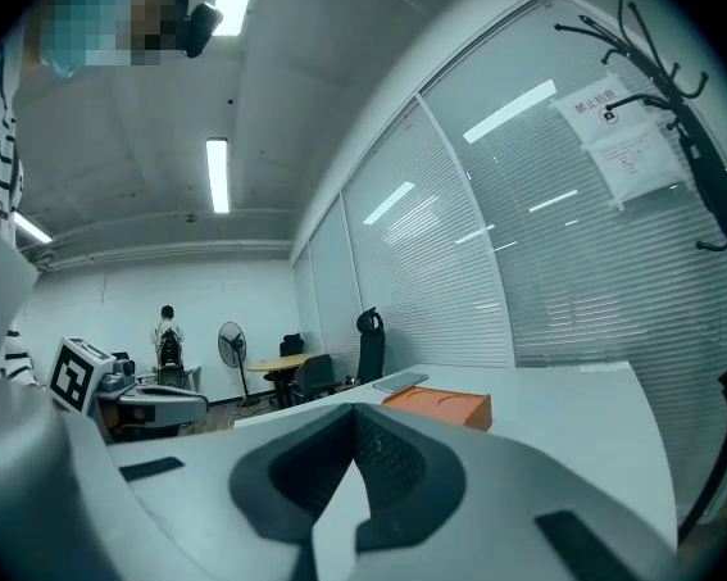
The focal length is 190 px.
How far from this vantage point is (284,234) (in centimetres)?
375.2

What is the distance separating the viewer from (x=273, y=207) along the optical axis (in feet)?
11.837

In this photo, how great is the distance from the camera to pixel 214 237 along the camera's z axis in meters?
3.041

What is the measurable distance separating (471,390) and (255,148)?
353.9 cm

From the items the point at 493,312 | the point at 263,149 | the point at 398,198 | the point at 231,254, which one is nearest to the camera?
the point at 493,312

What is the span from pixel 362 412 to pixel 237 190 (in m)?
4.045

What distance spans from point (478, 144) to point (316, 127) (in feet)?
8.040

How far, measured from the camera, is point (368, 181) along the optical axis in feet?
4.946

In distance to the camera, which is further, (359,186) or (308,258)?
(308,258)

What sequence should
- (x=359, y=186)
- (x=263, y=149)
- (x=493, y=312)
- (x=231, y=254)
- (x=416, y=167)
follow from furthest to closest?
(x=231, y=254) → (x=263, y=149) → (x=359, y=186) → (x=416, y=167) → (x=493, y=312)

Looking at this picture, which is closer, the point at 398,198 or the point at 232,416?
the point at 398,198

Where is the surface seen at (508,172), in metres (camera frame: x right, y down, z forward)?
(0.625, -0.516, 0.667)

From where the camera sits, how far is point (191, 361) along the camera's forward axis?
2469 mm

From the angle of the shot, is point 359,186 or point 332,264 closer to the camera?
point 359,186

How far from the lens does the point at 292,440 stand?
0.058m

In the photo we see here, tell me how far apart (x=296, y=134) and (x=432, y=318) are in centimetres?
296.5

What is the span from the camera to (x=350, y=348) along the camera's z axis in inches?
75.13

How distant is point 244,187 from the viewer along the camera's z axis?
9.477 ft

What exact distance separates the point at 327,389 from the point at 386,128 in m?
2.078

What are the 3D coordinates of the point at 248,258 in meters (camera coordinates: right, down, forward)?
(-2.256, -0.663, 3.427)

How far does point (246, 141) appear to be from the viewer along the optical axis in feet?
6.904

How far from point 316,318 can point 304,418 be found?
2745 mm

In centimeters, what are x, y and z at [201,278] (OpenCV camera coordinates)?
(-294.8, -26.4, 289.2)
